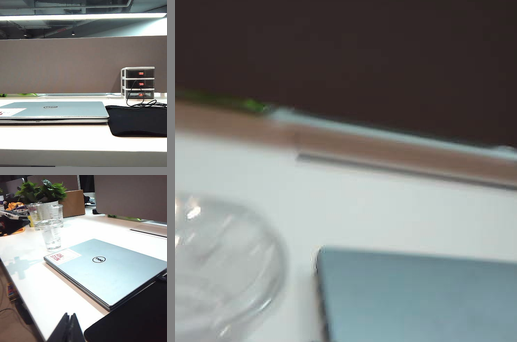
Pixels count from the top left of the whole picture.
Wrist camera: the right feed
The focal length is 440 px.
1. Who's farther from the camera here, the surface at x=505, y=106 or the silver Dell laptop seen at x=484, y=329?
the surface at x=505, y=106
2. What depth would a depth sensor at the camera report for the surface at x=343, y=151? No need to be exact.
about 62 cm
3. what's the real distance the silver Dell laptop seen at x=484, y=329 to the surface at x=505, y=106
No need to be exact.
about 47 cm
